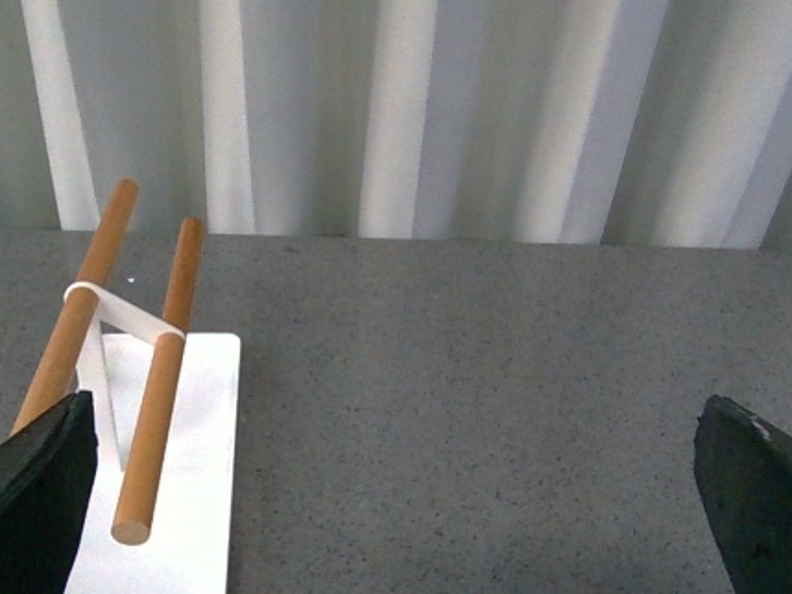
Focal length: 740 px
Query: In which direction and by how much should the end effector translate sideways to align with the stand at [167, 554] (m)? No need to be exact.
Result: left by 0.09 m
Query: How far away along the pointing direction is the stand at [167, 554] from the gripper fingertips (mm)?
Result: 184 mm
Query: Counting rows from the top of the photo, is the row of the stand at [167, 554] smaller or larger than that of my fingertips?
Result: larger
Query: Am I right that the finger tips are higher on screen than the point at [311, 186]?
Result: no
